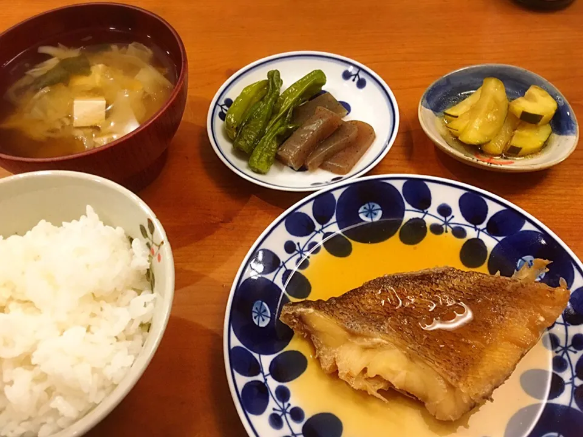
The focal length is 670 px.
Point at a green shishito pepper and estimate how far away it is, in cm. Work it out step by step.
Location: (284, 119)
Opposite edges: (252, 169), (316, 70)
Apparent span = √((316 - 252)² + (169 - 70)²) = 118 px
Actual span ≈ 8.1 cm
Depth = focal length × actual span / apparent span = 670 × 8.1 / 118 = 46.0 cm
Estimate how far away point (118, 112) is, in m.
0.410
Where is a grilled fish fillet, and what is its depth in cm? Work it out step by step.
Location: (431, 332)
Opposite edges: (288, 325), (560, 313)
Apparent span = √((560 - 288)² + (325 - 313)²) = 272 px
Actual span ≈ 14.4 cm
Depth = focal length × actual span / apparent span = 670 × 14.4 / 272 = 35.5 cm
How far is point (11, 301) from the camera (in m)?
0.315
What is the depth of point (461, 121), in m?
0.451
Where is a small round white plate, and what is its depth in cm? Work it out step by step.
Location: (339, 84)
Opposite edges: (206, 130), (396, 101)
Apparent span = √((396 - 206)² + (130 - 101)²) = 192 px
Actual span ≈ 13.4 cm
Depth = focal length × actual span / apparent span = 670 × 13.4 / 192 = 46.8 cm
